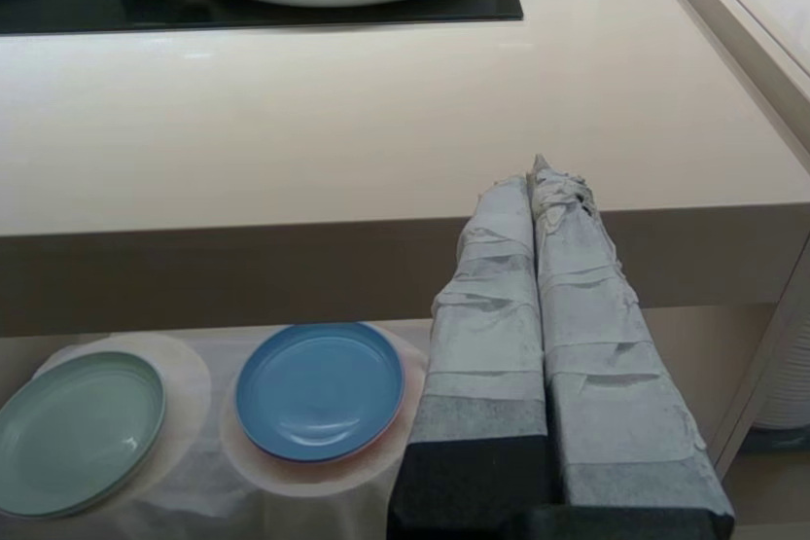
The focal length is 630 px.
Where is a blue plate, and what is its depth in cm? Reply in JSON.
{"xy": [318, 391], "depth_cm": 73.7}
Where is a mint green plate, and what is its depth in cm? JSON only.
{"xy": [76, 425], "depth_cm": 70.4}
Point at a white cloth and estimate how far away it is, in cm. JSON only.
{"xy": [215, 496], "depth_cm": 66.3}
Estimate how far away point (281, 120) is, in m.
0.43
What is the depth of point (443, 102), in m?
0.45
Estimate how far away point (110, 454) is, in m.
0.68
